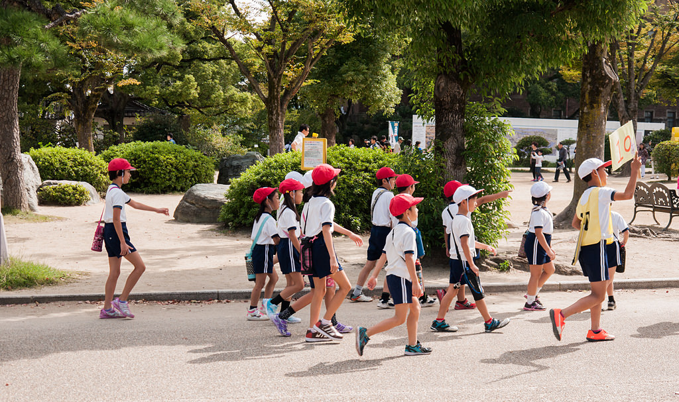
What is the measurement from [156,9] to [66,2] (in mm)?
16971

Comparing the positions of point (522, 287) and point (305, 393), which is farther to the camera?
point (522, 287)

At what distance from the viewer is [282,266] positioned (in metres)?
5.98

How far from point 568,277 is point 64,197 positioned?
44.2 ft

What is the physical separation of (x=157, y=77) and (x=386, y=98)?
488 inches

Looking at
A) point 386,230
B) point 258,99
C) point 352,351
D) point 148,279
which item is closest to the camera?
point 352,351

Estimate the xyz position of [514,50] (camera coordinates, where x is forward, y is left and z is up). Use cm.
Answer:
(896, -262, 226)

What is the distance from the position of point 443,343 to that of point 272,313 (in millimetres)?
1672

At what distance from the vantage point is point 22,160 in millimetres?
15219

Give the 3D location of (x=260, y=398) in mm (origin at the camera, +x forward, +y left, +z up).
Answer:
(4082, 537, -1351)

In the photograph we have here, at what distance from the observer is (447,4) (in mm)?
7492

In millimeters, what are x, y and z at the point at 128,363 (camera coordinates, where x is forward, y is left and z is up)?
(4844, 1708, -1318)

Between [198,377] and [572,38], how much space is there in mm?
7745

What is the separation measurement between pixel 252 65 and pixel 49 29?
12.6 meters

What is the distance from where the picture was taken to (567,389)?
13.9 ft

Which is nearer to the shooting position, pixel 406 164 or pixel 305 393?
pixel 305 393

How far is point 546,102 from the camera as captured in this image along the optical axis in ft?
170

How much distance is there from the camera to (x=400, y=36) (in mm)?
10430

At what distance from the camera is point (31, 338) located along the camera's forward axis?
18.3ft

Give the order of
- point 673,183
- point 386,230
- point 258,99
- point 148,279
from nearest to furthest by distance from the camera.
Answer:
point 386,230 < point 148,279 < point 673,183 < point 258,99

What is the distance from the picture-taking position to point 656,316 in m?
6.56

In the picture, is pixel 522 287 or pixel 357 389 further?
pixel 522 287

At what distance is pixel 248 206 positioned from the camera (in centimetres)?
1265
